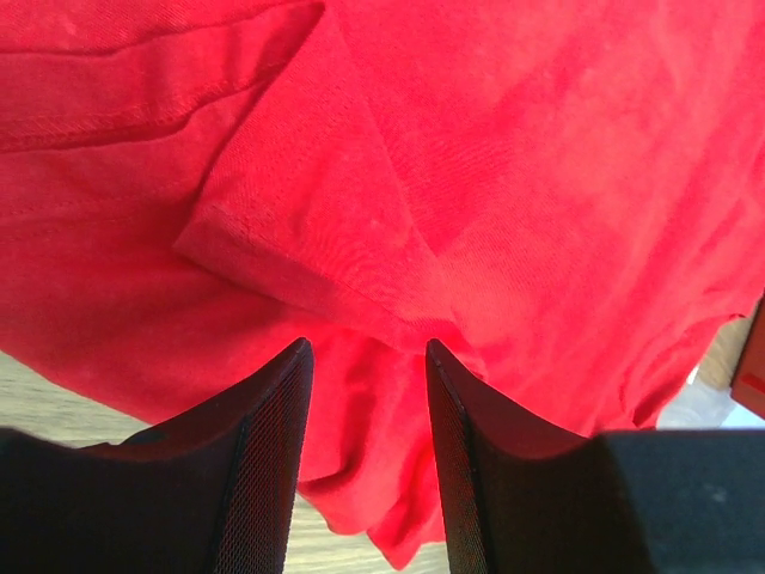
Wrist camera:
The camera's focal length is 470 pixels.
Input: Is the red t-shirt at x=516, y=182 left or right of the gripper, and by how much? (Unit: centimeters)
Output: right 6.4
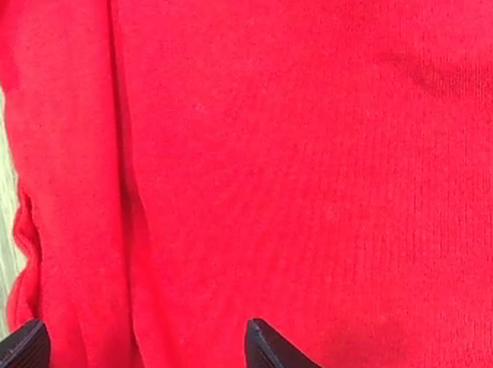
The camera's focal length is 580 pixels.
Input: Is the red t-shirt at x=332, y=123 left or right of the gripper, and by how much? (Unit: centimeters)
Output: right 6.0
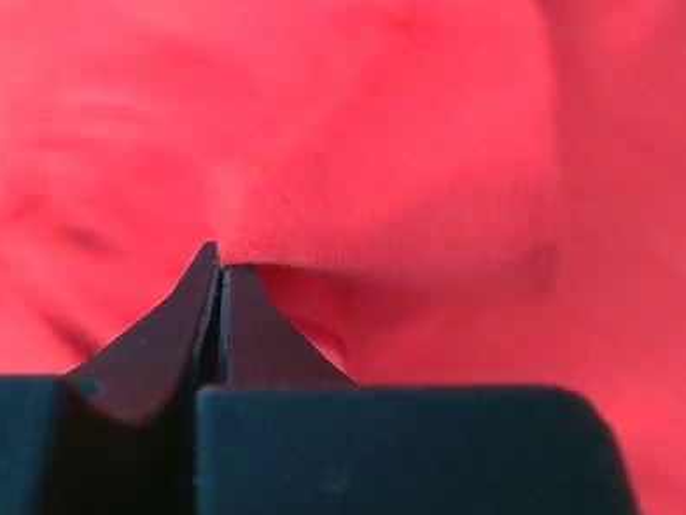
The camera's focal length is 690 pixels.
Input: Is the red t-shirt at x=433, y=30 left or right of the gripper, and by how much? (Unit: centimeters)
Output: right 5.7
